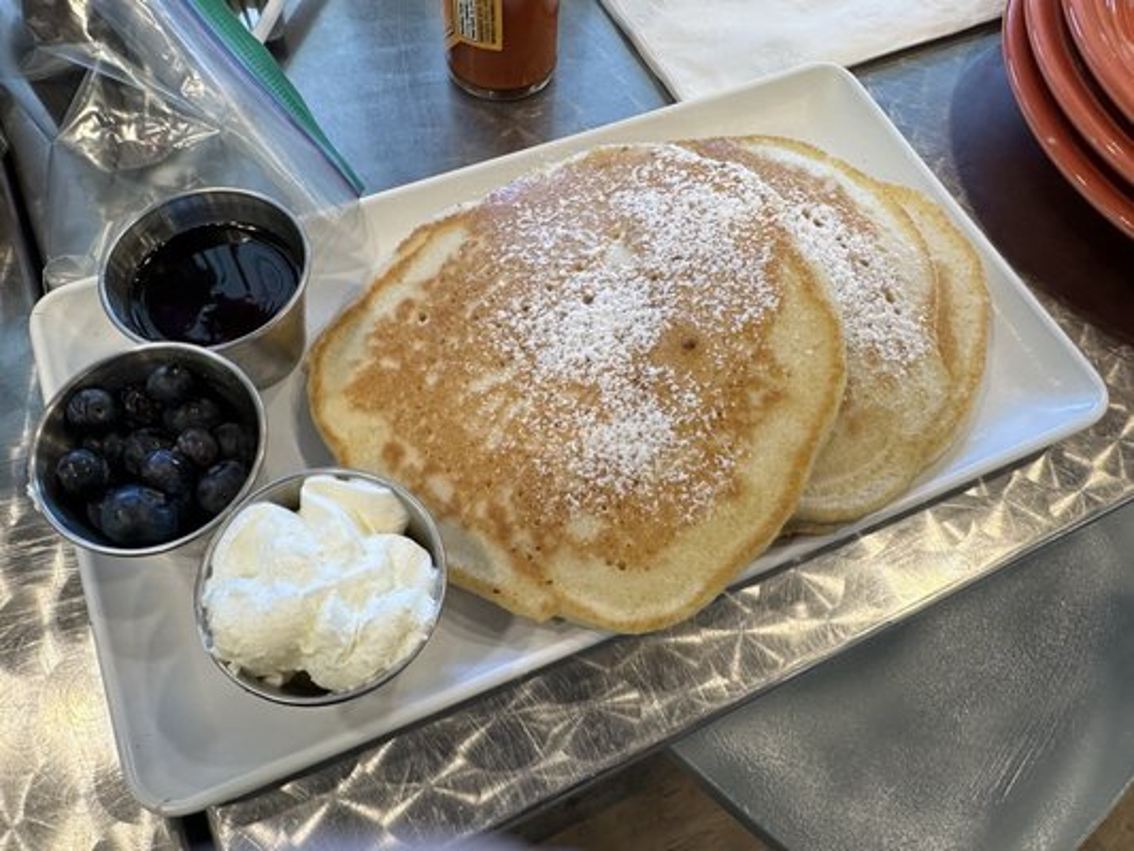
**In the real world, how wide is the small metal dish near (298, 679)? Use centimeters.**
6.9 cm.

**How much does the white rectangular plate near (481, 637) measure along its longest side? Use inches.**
12.1 in.

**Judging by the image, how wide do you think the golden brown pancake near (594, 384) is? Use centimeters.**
16.8 cm.

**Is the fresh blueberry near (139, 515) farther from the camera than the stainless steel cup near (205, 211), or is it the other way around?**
The stainless steel cup.

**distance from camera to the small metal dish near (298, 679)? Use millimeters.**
409 mm.

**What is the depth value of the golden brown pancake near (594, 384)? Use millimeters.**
453 mm.

